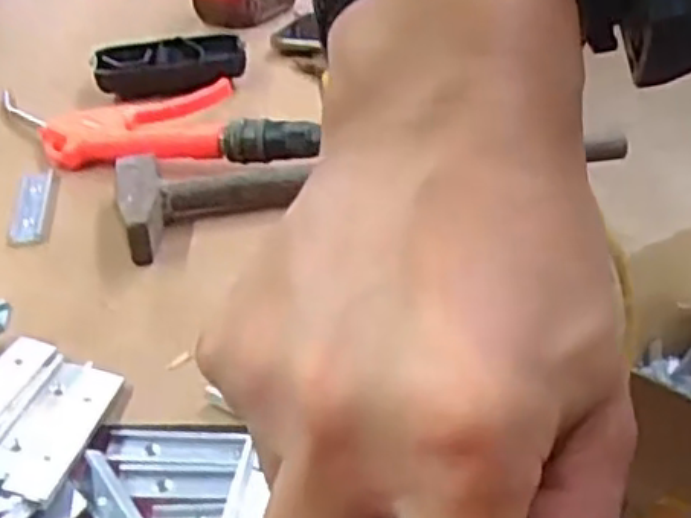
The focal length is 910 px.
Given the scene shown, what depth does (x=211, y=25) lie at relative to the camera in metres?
0.762

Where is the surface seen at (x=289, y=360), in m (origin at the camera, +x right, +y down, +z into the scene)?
(-0.011, 0.020, 0.178)

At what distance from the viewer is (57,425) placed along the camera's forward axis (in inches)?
15.25

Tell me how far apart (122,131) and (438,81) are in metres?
0.408

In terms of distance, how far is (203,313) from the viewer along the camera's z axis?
1.498 feet

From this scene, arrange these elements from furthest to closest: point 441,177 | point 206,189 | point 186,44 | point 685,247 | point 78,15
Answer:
point 685,247 → point 78,15 → point 186,44 → point 206,189 → point 441,177

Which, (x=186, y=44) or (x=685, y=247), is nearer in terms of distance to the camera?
(x=186, y=44)

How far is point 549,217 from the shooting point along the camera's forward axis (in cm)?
19.6

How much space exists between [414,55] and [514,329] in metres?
0.074

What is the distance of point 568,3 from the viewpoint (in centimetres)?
22.2

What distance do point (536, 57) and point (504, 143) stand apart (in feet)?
0.081

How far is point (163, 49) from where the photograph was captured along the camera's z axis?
681 mm

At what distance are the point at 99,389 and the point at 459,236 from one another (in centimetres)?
26.4

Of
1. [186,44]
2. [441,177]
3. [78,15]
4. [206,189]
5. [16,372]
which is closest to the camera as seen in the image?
[441,177]

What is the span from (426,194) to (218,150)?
15.07 inches

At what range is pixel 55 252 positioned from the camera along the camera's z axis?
510 mm

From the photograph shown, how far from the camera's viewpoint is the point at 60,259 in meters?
0.506

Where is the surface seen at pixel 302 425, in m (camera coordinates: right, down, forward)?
(-0.008, 0.032, 0.172)

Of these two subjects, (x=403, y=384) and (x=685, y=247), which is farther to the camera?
(x=685, y=247)

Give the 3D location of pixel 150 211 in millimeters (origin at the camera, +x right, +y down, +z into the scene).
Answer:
(-105, -26, 495)

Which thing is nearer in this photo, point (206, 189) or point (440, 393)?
point (440, 393)

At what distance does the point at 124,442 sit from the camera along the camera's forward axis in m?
0.397

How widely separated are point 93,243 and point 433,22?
1.133 feet
